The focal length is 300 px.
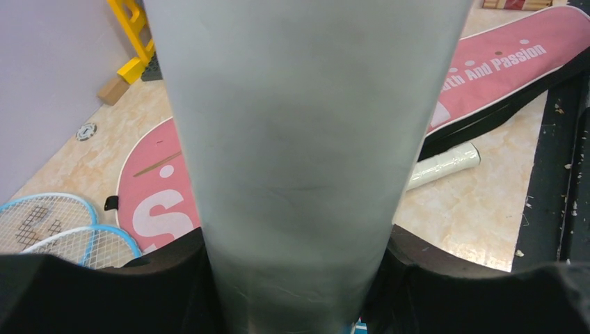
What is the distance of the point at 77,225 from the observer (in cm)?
42.7

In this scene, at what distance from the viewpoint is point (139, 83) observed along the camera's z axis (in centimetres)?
60.0

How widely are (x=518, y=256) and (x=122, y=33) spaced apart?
2.386 ft

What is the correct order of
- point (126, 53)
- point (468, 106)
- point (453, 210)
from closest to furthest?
point (453, 210) → point (468, 106) → point (126, 53)

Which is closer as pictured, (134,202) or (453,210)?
(453,210)

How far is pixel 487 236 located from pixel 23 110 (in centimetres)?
69.1

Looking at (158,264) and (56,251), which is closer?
(158,264)

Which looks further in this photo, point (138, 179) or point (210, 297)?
point (138, 179)

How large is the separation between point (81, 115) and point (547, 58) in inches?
29.63

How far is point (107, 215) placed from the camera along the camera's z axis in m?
0.43

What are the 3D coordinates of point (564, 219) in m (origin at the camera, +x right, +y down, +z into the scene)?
(0.280, 0.055, 0.314)

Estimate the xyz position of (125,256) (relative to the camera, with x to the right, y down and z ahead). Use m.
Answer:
(-0.219, 0.112, 0.374)

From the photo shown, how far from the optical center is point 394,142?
2.40 inches

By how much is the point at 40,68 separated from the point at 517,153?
71.2 cm

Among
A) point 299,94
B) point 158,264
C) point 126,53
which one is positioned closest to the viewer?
point 299,94

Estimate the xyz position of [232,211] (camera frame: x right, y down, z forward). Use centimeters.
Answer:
(-1.6, 1.0, 7.0)

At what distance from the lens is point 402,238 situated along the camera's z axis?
0.10 m

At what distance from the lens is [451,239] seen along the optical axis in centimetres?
32.3

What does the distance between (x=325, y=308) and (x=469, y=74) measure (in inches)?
15.91

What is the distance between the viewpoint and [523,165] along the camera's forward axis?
1.138 ft

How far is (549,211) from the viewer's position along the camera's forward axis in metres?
0.32

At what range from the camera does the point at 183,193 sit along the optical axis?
397mm

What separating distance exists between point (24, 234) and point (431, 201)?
0.57 meters
